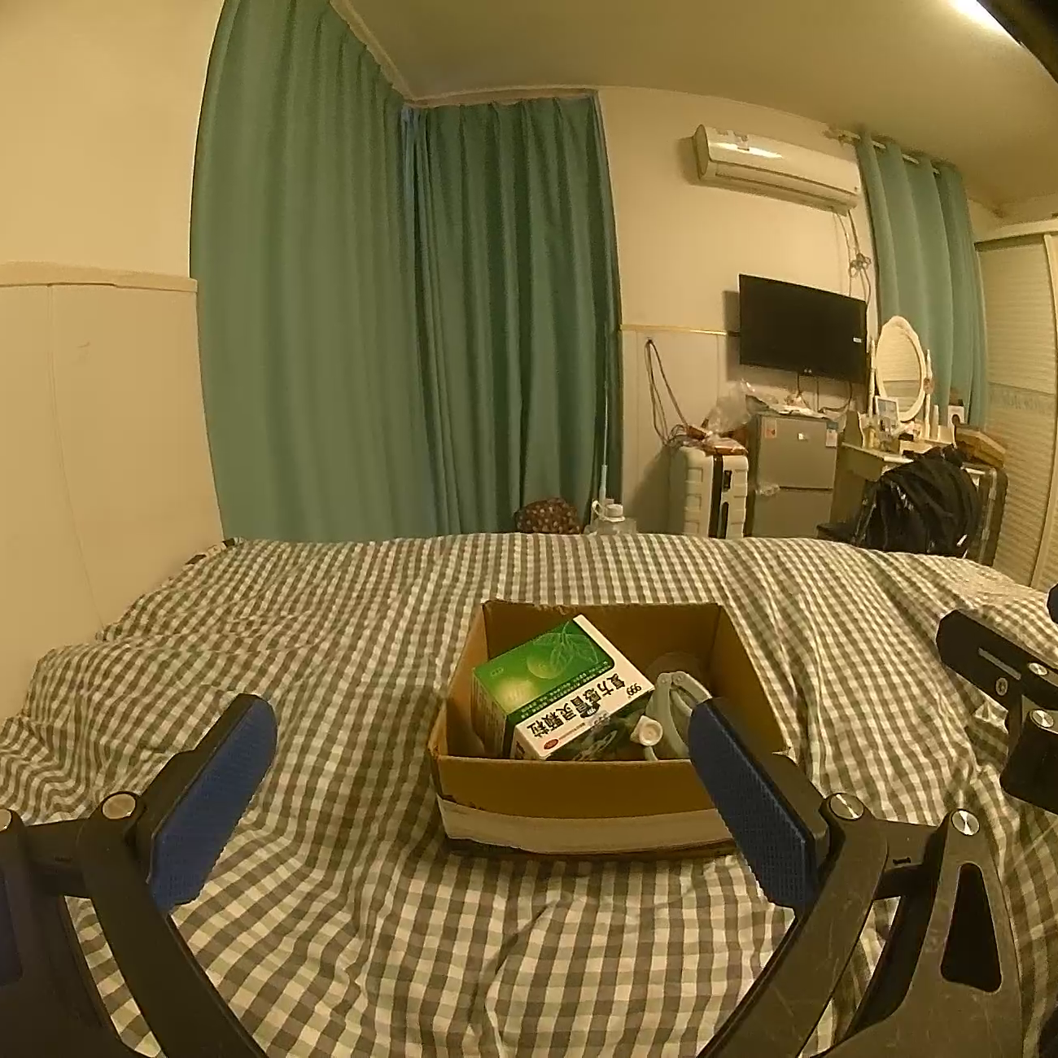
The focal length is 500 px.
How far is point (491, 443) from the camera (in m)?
2.405
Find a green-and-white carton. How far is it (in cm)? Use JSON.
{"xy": [561, 696], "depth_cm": 28.9}
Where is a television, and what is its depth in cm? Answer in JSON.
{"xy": [796, 328], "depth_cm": 182.1}
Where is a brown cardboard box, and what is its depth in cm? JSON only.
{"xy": [530, 806], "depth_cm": 26.7}
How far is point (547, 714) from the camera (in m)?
0.280
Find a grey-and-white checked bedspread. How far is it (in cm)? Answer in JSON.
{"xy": [339, 927], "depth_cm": 22.7}
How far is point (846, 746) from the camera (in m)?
0.325
